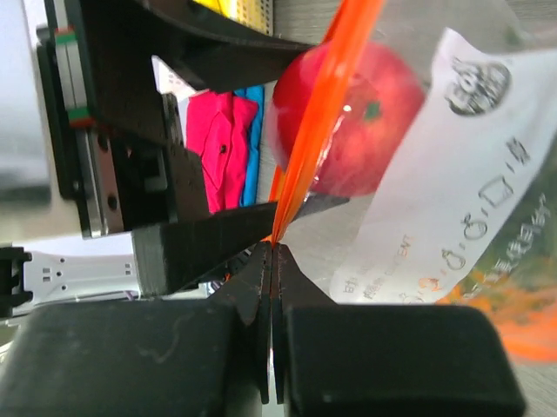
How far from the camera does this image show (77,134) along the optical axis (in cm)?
10.8

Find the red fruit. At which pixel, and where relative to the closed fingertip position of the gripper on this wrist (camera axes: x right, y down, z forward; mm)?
(356, 131), offset (34, -50, -9)

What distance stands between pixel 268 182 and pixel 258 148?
0.207 feet

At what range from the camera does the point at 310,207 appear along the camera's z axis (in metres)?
0.162

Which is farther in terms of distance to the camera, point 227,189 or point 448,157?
point 227,189

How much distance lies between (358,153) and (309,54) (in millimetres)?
54

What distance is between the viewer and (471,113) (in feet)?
0.377

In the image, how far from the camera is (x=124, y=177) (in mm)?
132

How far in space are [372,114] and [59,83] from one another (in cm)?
11.1

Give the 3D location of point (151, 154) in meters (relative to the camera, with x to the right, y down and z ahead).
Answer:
(-0.056, -0.024, 0.148)

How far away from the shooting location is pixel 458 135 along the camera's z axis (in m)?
0.118

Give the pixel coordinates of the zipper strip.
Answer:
(323, 104)

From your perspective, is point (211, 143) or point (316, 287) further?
point (211, 143)

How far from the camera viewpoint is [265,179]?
1.873 feet

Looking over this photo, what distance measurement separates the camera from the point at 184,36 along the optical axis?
0.432 feet

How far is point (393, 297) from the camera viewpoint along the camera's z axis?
0.460 feet

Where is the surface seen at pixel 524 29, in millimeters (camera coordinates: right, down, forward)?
(213, -155, 294)

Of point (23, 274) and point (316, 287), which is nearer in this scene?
point (316, 287)

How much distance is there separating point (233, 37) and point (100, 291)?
1.438 ft
